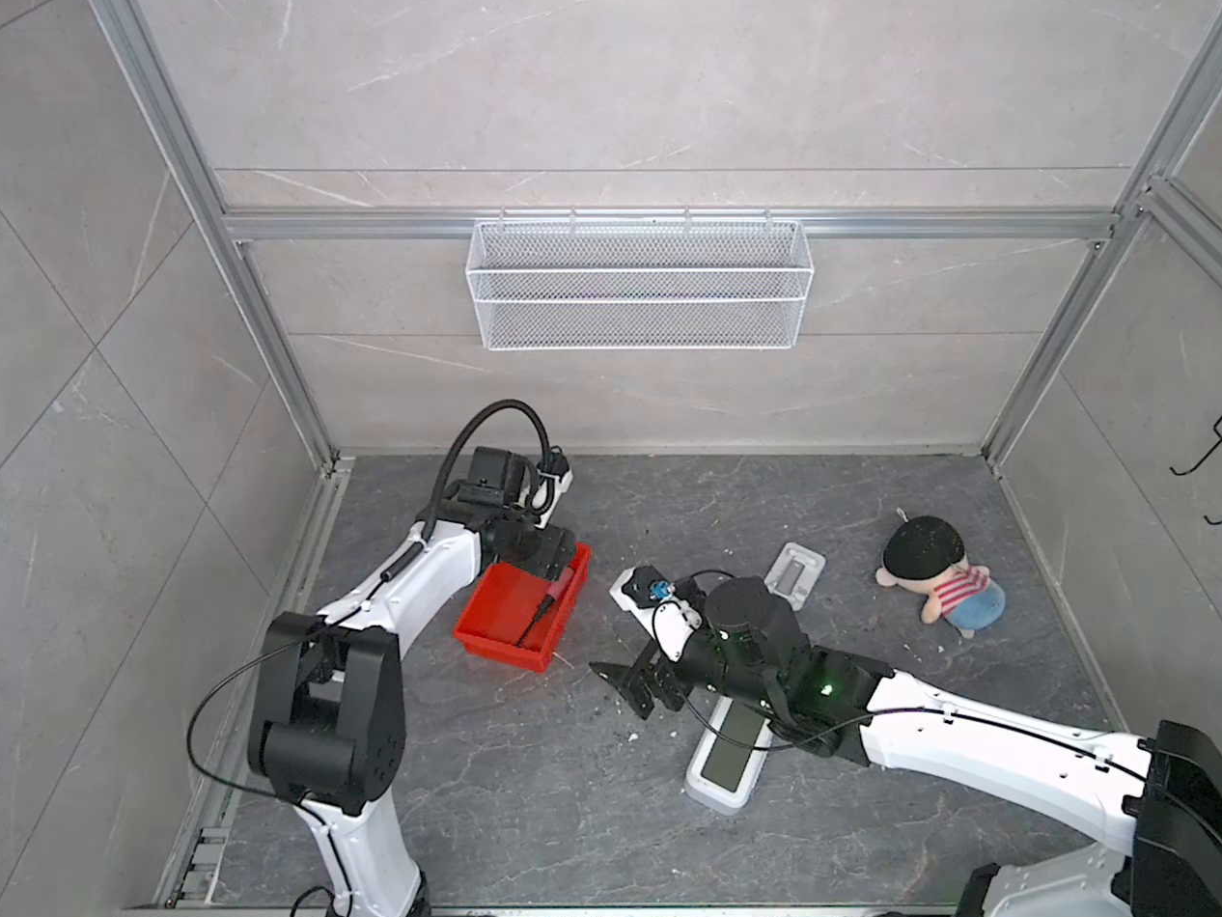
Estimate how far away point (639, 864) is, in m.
0.810
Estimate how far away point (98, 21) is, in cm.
74.5
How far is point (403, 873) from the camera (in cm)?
64.0
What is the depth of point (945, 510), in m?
1.167
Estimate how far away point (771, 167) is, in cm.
89.4
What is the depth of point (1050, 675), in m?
0.971
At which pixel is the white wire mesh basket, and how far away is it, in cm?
(525, 296), 95.9 cm
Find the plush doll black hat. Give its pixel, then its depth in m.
(923, 544), 1.000 m
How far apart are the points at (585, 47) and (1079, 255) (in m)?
0.734
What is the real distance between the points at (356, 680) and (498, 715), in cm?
46.7
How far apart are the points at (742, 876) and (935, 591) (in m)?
0.472
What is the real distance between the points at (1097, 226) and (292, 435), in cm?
125.5
